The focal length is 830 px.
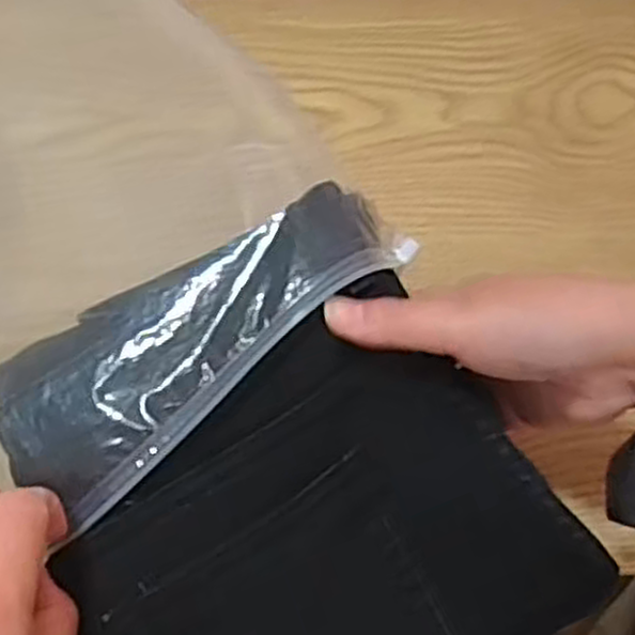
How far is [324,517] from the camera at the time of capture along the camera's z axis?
0.33m

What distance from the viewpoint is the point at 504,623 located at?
1.014 ft

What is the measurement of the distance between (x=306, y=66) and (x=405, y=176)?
102 millimetres

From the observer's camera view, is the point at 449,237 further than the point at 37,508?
Yes

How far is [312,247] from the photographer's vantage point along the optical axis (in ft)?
1.19

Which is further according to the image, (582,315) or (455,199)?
(455,199)

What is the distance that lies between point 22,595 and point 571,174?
360mm

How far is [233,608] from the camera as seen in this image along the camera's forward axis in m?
0.32

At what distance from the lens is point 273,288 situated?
351 millimetres

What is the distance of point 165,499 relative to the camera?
1.093 ft

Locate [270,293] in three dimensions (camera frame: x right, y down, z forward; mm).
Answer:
(-19, -10, 350)

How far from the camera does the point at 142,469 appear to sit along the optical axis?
336 millimetres

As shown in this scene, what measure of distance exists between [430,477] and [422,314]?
64 millimetres

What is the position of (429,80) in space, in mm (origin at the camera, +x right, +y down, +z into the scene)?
(71, -147, 517)

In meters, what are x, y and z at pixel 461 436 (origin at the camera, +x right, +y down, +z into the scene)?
(0.057, 0.047, 0.323)

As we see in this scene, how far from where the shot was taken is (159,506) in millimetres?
333

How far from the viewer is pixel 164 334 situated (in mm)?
354

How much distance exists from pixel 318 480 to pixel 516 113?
280mm

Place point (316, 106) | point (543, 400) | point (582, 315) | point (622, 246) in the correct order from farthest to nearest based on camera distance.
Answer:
point (316, 106), point (622, 246), point (543, 400), point (582, 315)

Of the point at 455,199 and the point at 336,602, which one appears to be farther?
the point at 455,199

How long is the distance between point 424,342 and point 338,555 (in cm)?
9.0

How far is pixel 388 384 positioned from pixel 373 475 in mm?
36

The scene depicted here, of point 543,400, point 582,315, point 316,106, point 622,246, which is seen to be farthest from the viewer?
point 316,106
